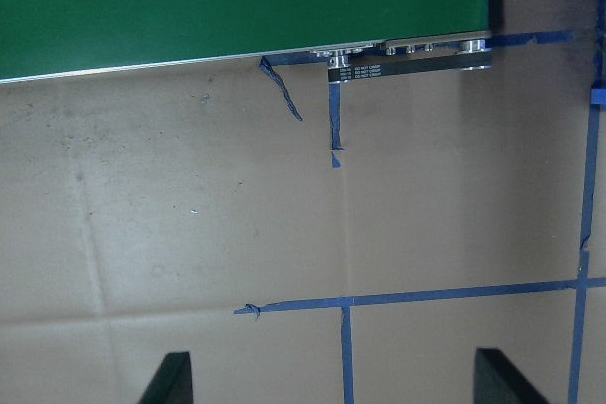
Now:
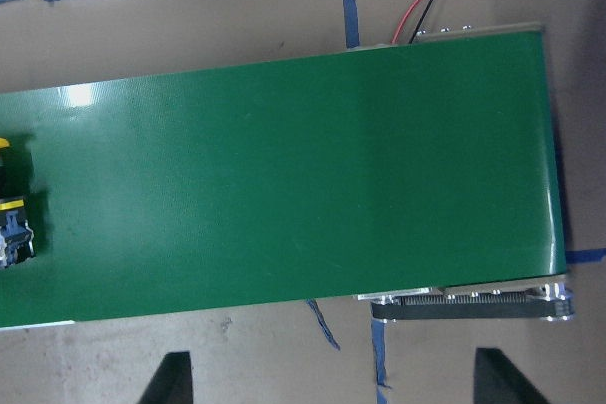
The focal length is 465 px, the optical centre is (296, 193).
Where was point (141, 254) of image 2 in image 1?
[128, 11]
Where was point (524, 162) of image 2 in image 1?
out of view
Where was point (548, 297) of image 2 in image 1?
[471, 50]
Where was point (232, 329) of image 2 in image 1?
[210, 104]
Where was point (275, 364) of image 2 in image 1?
[248, 133]
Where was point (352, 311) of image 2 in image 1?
[312, 87]
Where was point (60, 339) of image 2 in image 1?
[61, 112]
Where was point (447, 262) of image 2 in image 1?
[389, 19]
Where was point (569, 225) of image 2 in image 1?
[503, 11]
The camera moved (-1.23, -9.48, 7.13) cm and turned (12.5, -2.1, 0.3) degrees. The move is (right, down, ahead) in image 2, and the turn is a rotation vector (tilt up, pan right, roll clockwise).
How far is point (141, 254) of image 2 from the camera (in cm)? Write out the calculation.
Same point in image 1: (128, 11)
Lens distortion: small
With the camera's turn undone = (128, 11) rotated by (-12.5, 2.1, -0.3) degrees = (155, 123)
Parallax in y = 123 − 254 = -131 px
Pixels from centre = 123 − 193 = -70 px
Depth = (focal length × move down − pixels from centre × move ahead) ÷ parallax = (465 × (-9.48) − (-70) × 7.13) ÷ (-131) = (-4408.2 − (-499.1)) ÷ (-131) = -3909.1 ÷ (-131) = 29.8 cm
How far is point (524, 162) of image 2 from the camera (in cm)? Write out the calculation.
Same point in image 1: out of view, so can't triangulate
Depth by eye ≈ 28.8 cm
